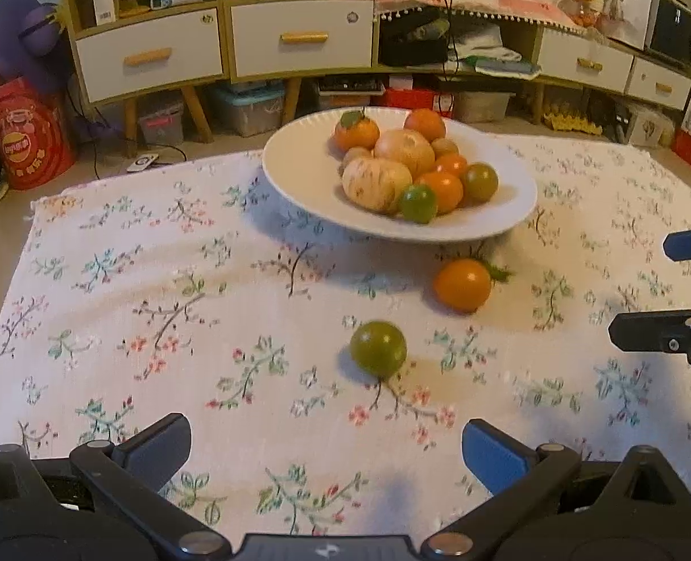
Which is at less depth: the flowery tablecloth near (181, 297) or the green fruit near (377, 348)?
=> The green fruit
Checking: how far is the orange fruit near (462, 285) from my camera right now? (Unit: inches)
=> 9.7 inches
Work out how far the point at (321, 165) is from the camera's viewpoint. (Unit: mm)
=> 334 millimetres
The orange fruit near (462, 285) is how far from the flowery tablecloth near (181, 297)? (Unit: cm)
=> 17.2 centimetres
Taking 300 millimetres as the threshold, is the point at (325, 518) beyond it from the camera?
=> No
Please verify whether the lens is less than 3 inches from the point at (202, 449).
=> No
